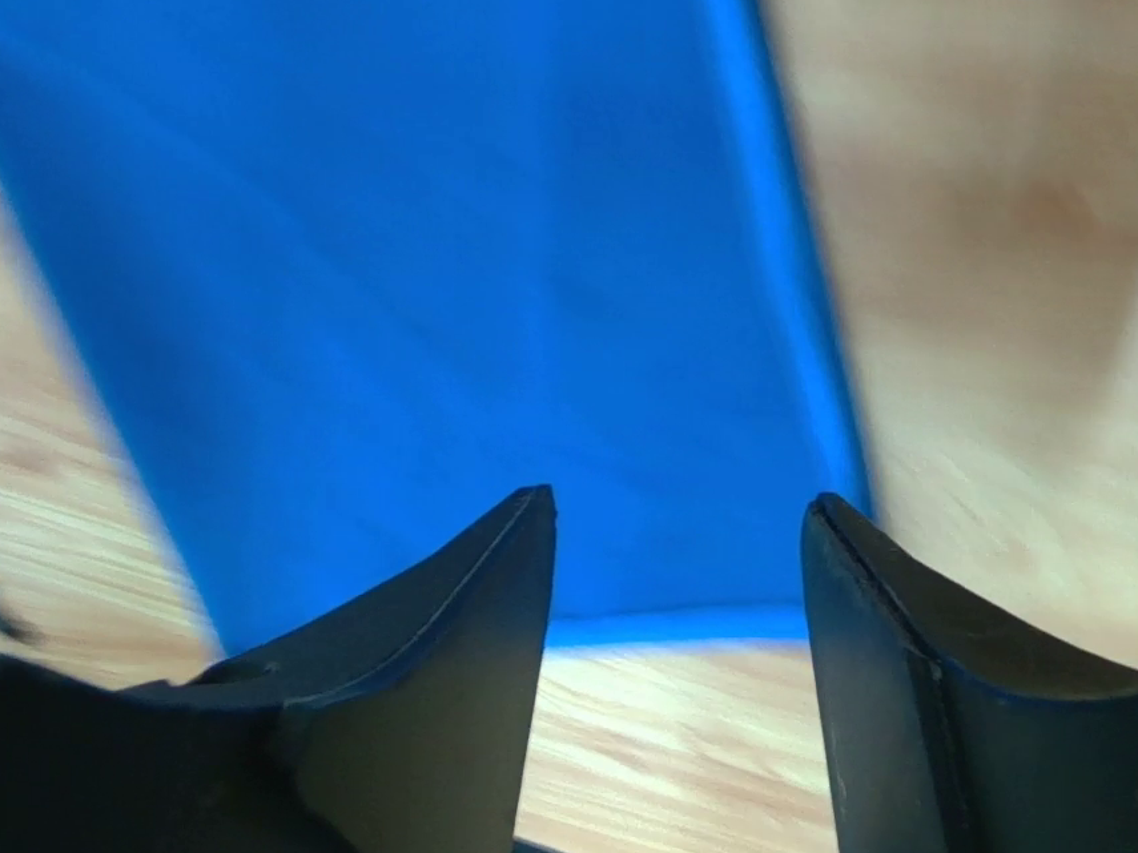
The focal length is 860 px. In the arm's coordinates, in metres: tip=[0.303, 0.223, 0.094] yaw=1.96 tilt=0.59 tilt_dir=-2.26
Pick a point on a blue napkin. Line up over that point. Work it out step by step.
Blue napkin: pixel (395, 165)
Where the gripper would land: (769, 371)
Offset right in the picture ≈ -0.102 m
Offset up in the picture ≈ 0.049 m
Picture right, in the arm's axes = (cos(yaw), sin(yaw)) = (cos(1.96), sin(1.96)) = (-0.379, 0.925)
Picture up, in the arm's axes = (-sin(yaw), cos(yaw)) = (-0.925, -0.379)
Move = offset right × picture right + offset up × picture up = -0.102 × (-0.379, 0.925) + 0.049 × (-0.925, -0.379) = (-0.007, -0.113) m
Goal = tip + move = (0.303, 0.223) + (-0.007, -0.113) = (0.296, 0.110) m
Length of the move = √((-0.007)² + (-0.113)²) = 0.113 m
Already lined up (within 0.02 m)? 0.113 ≥ 0.02, so no
